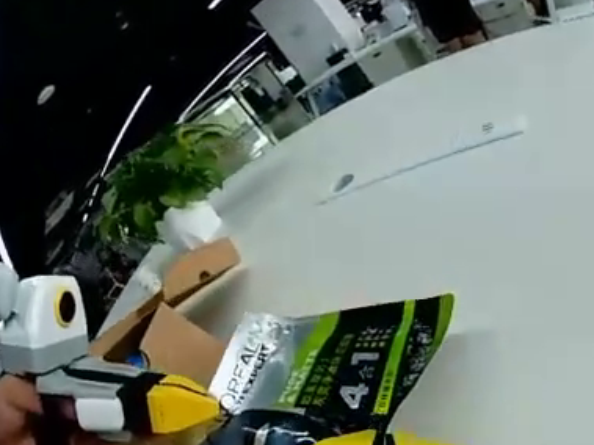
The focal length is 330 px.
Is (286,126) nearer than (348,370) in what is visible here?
No

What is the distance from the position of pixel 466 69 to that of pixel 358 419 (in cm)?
67.8

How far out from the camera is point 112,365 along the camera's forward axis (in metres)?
0.215

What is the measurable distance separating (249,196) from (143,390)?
0.688m

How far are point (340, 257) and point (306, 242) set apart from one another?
0.087 m

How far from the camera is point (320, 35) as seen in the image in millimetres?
4933

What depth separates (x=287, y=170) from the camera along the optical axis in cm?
77.4

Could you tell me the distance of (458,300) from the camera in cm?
18.8

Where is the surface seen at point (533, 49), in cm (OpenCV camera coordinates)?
(41.8, -36.6, 45.9)

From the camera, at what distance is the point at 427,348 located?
0.132m

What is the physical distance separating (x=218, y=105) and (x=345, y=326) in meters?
6.534

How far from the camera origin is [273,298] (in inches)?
14.08

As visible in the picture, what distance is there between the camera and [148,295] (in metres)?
0.927

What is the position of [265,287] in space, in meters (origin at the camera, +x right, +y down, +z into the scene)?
(-0.039, 0.076, 0.390)

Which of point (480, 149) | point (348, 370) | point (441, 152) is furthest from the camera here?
point (441, 152)

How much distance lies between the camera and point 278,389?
0.172 m

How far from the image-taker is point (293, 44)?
5.174m

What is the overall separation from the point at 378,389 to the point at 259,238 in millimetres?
424

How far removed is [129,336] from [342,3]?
21.133 ft

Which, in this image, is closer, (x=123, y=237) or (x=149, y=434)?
(x=149, y=434)

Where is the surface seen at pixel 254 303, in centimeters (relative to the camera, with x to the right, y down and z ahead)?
(-5.2, 9.3, 38.4)

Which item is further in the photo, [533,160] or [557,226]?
[533,160]

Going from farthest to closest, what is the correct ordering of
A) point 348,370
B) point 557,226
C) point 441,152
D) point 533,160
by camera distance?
point 441,152
point 533,160
point 557,226
point 348,370
